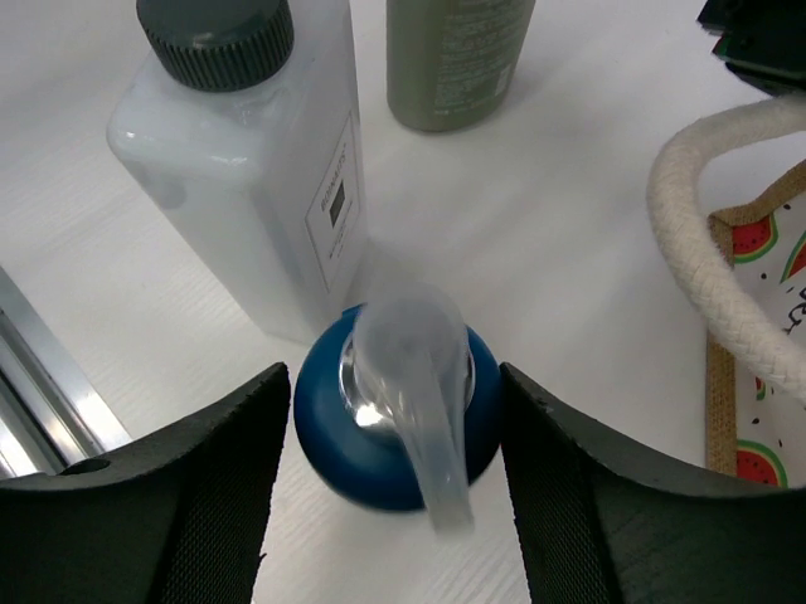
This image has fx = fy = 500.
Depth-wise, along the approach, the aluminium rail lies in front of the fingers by 4.7 cm.
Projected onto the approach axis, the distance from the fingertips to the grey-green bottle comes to 18.8 cm.
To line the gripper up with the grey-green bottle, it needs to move 3.1 cm right.
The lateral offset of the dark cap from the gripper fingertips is 3.8 cm left.
